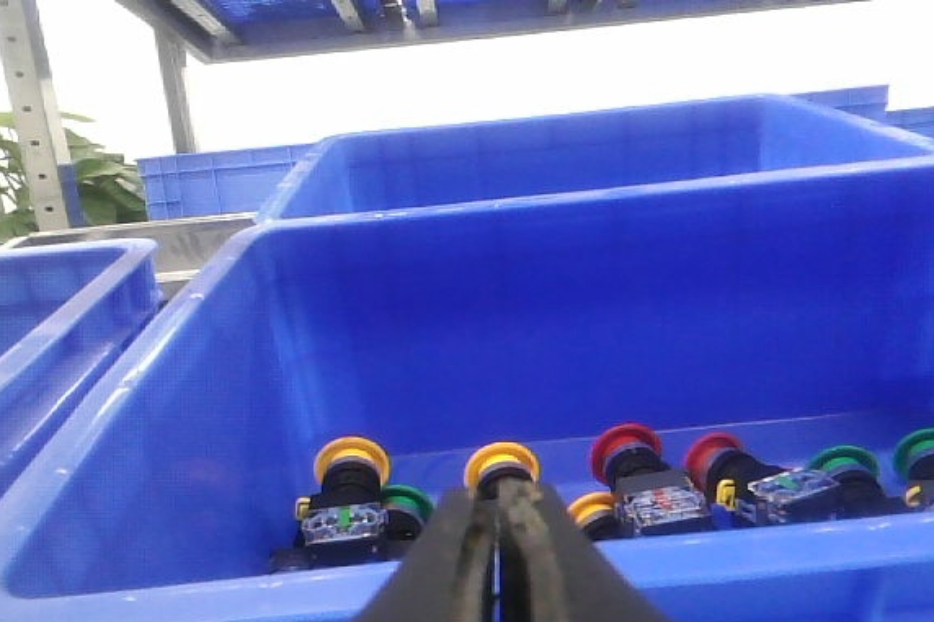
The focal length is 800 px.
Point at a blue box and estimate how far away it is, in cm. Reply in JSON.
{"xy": [725, 137], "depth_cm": 76.3}
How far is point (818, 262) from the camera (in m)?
0.473
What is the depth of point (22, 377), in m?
0.305
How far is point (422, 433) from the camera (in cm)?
51.2
